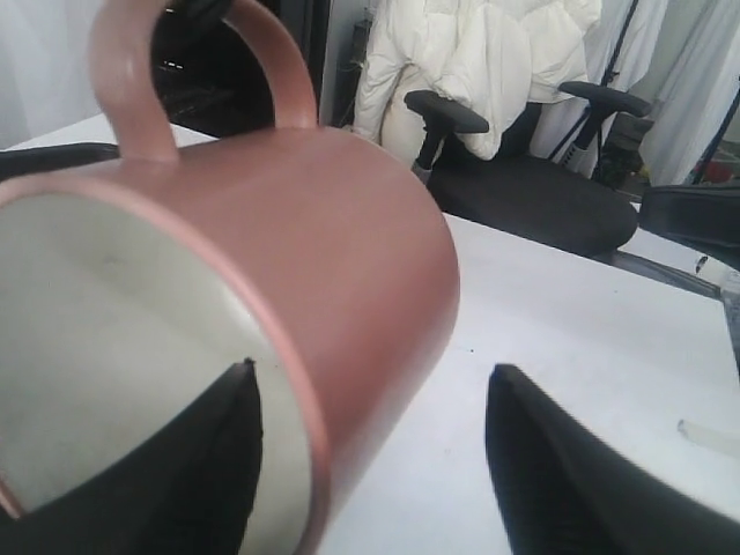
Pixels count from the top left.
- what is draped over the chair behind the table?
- a puffy white jacket
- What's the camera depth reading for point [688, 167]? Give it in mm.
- 2086 millimetres
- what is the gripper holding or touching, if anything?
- looks like a pink mug, at its rim
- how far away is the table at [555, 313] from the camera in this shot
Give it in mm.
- 513 millimetres
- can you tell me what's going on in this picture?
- a pink mug with a pale inside is tipped sideways close to the camera by dark gripper fingers, with a white table and a black chair with a white jacket on it behind.
